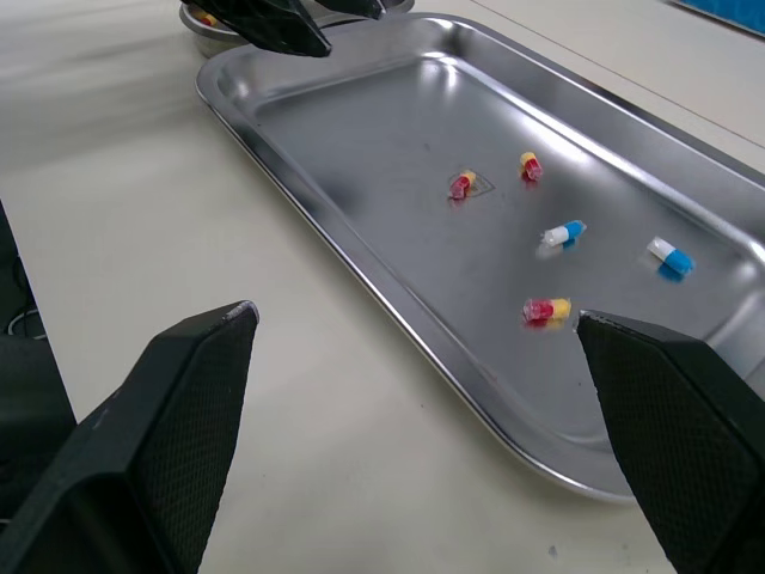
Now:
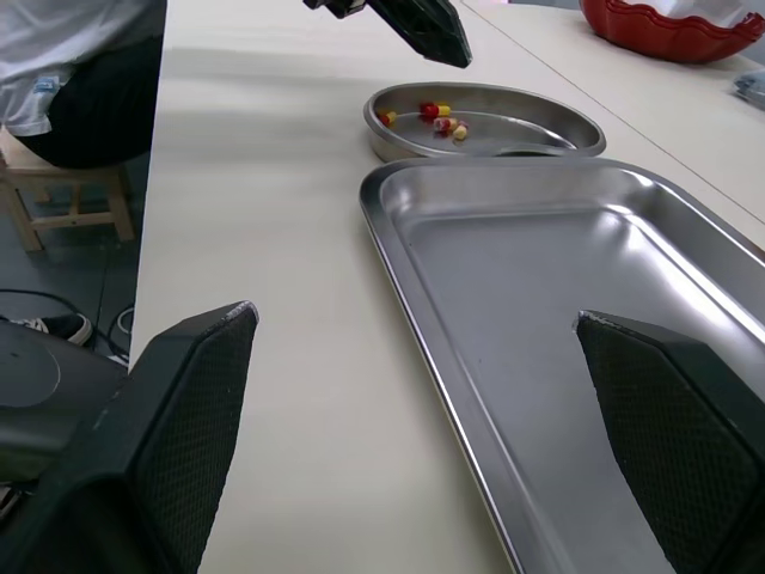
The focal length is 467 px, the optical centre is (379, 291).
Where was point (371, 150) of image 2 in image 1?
[196, 50]
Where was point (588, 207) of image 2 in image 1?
[409, 60]
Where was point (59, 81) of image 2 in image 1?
out of view
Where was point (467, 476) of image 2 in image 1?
[345, 271]
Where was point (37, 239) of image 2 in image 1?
out of view
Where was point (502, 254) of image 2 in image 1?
[342, 113]
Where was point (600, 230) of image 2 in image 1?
[425, 79]
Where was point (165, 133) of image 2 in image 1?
out of view
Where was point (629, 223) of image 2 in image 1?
[445, 65]
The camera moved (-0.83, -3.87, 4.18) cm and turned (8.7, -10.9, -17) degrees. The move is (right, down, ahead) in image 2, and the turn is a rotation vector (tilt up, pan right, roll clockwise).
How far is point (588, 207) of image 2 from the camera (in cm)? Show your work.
Match in image 1: (409, 60)
Lens distortion: small
With the camera's turn undone = (409, 60) rotated by (-8.7, 10.9, 17) degrees = (551, 165)
Parallax in y = 165 - 207 = -42 px
Pixels from centre = 165 - 291 = -126 px
Depth = (focal length * move down - pixels from centre * move ahead) / parallax = (467 * (-3.87) - (-126) * 4.18) / (-42) = (-1807.29 - (-526.68)) / (-42) = -1280.61 / (-42) = 30.5 cm
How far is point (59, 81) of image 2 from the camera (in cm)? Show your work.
Match in image 1: out of view, so can't triangulate
Depth: about 80.4 cm
